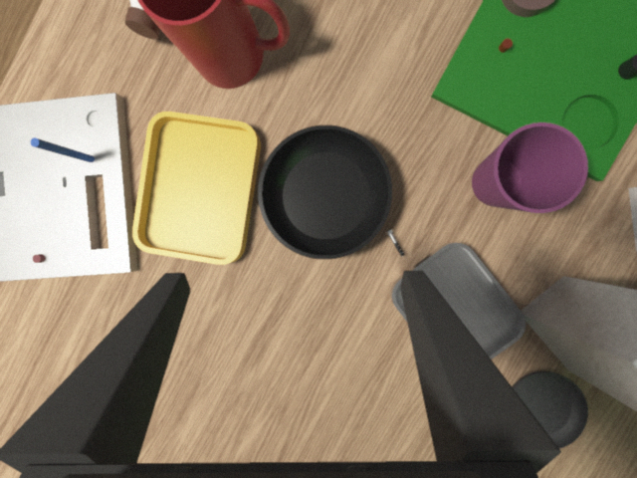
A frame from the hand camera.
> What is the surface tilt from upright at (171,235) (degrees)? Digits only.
90
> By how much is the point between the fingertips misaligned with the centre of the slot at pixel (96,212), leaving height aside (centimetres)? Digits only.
24.3
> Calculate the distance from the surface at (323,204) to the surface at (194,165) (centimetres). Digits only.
14.4
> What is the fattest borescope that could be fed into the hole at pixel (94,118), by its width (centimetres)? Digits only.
1.8
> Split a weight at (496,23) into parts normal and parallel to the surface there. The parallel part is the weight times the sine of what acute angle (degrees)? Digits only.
0
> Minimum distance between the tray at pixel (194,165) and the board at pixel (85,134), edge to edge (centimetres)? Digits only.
0.8
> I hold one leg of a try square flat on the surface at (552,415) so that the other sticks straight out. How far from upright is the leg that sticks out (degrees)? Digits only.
0
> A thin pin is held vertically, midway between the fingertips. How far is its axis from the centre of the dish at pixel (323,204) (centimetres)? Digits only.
5.7
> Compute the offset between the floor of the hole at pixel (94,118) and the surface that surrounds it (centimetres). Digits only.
0.3
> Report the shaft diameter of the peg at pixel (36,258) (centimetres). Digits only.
0.9
